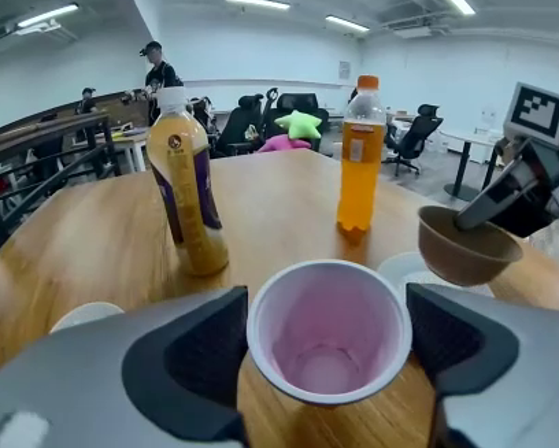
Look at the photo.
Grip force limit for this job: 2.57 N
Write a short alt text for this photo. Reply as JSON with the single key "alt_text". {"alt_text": "Wrist-level view of a gripper at a wooden table with drinks and tableware, in an office-like room"}
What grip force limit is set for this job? The grip force limit is set to 2.57 N.
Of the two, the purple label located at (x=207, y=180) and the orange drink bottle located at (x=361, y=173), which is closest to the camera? the purple label
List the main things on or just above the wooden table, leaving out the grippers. Two drink bottles, a pink cup, a brown bowl, two white dishes
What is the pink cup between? The gripper's two black fingers
